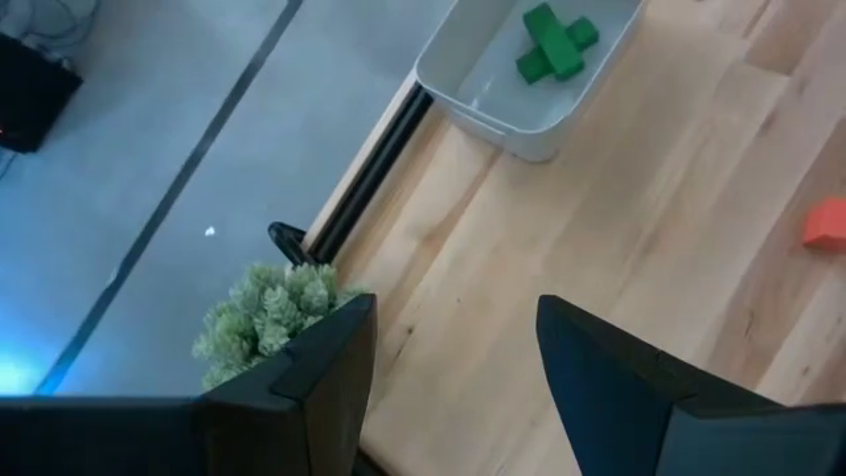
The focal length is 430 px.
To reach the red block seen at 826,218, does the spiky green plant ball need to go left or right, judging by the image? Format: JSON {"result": "right"}
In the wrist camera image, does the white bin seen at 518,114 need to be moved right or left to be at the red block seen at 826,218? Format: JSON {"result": "right"}
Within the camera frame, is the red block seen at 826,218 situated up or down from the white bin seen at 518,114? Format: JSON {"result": "down"}
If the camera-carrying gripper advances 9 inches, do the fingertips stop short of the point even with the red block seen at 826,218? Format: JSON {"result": false}
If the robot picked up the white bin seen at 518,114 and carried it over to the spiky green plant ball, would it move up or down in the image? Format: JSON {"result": "down"}
